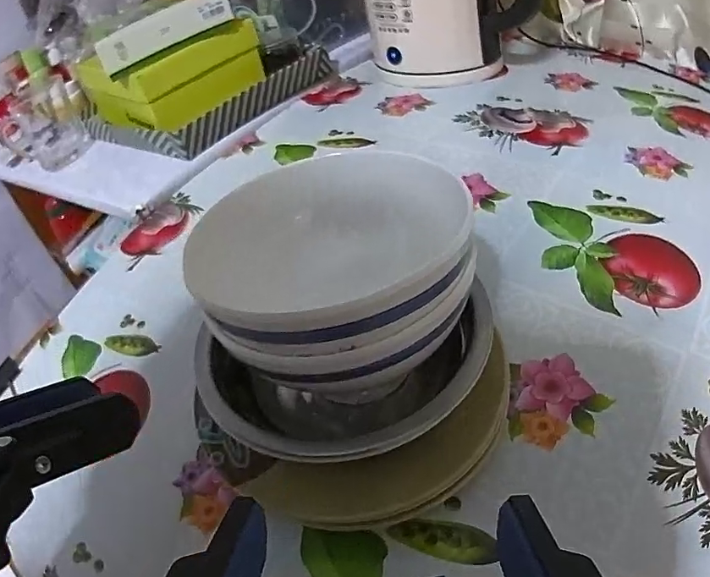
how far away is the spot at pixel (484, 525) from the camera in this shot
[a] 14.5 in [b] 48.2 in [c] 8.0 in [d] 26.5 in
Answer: [c] 8.0 in
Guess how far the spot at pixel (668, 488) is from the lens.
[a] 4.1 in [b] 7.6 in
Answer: [b] 7.6 in
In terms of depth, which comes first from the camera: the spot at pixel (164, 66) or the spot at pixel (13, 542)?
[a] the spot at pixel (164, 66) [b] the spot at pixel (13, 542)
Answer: [b] the spot at pixel (13, 542)
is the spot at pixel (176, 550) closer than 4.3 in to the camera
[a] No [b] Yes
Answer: [a] No
